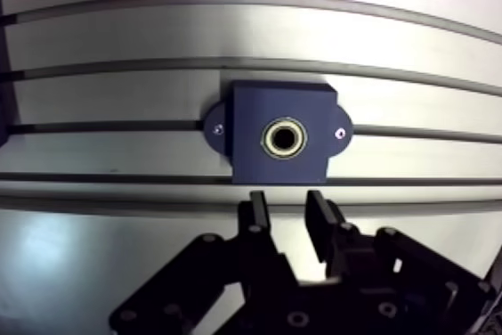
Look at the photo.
Distance, the blue housing at column 246, row 107 to the bearing at column 284, row 123?
1. 0.7 inches 2. 0.5 inches 3. 1.1 inches
Answer: 3.
Determine whether the bearing at column 284, row 123 is narrower than 2.4 inches.
1. Yes 2. No
Answer: 1.
Before I do anything, I need to know how wide the blue housing at column 246, row 107 is.
1. 4.8 inches 2. 7.5 inches 3. 3.1 inches 4. 2.0 inches
Answer: 3.
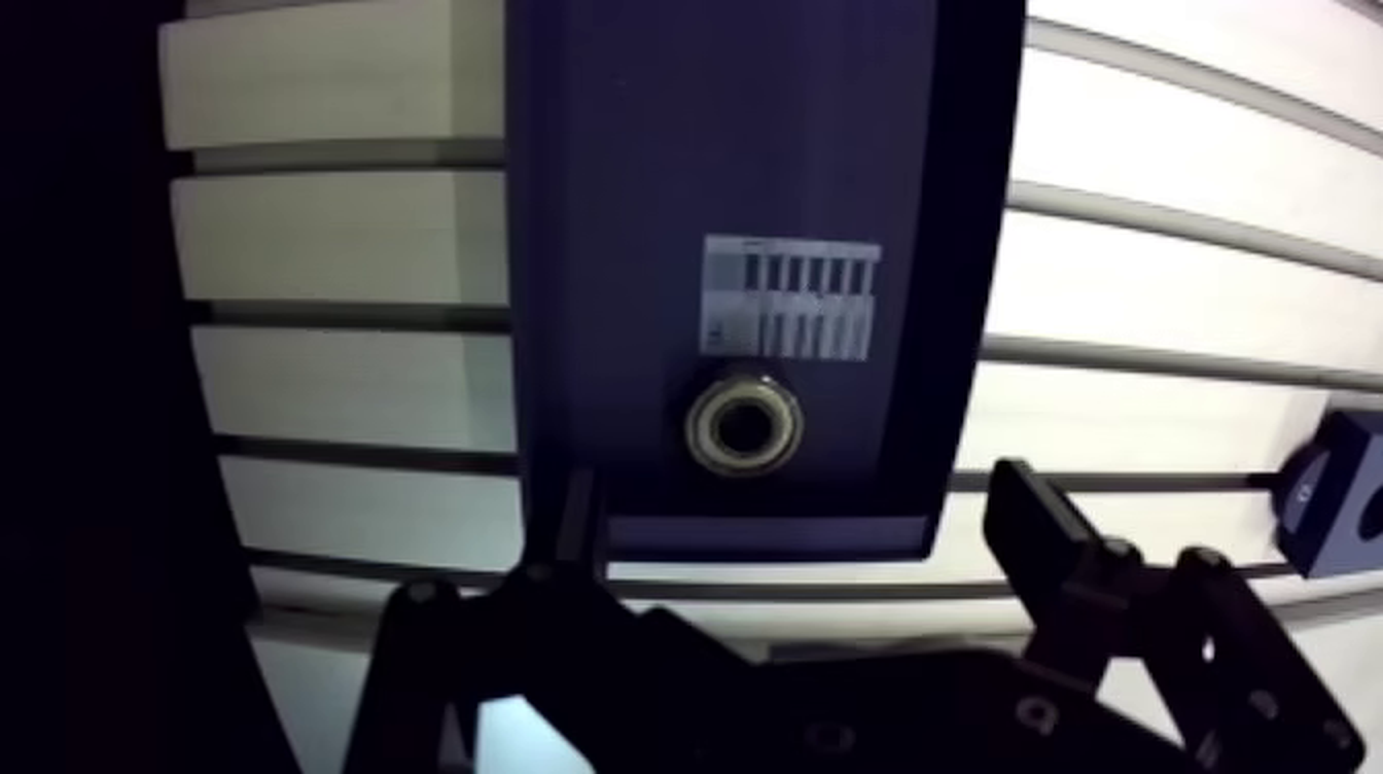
Distance, the long dark blue block at column 741, row 163 to the bearing at column 746, row 418?
1. 5.5 inches 2. 2.9 inches 3. 19.3 inches 4. 10.3 inches
Answer: 2.
Determine whether the white printed label at column 793, row 291 is narrower than 3 inches.
1. No 2. Yes
Answer: 2.
